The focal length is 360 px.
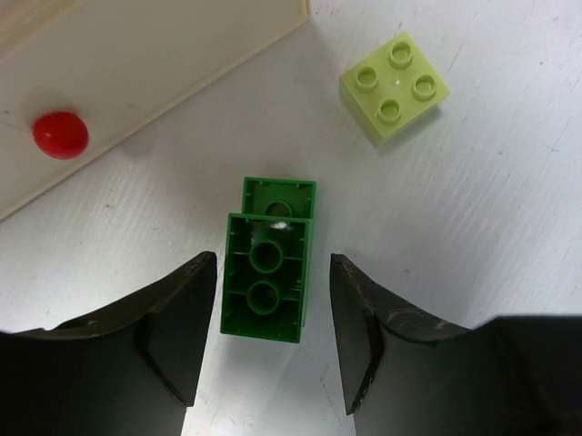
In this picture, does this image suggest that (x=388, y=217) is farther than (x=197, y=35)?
Yes

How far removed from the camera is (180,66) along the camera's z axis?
14.8cm

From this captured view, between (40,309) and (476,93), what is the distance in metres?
0.238

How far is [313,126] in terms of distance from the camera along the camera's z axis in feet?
0.541

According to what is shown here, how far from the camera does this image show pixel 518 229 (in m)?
0.153

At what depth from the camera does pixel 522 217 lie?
0.153 meters

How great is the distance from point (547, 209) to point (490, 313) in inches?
2.01

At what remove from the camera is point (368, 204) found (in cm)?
16.2

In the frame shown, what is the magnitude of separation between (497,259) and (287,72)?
0.126 m

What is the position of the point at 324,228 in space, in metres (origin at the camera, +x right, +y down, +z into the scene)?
(0.018, 0.003, 0.165)

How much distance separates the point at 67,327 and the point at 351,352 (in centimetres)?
6.9

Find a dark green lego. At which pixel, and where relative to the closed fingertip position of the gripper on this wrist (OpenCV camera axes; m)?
(266, 282), offset (-0.001, 0.007, -0.012)

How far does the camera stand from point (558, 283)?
151 mm

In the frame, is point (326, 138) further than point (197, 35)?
Yes

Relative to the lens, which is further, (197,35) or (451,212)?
(451,212)

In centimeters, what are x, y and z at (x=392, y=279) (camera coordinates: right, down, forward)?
(4.9, 2.6, 16.1)

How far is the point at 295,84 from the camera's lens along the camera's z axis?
0.166 m

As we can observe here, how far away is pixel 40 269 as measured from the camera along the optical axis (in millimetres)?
186

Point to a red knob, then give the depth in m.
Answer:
[60, 134], 0.136 m
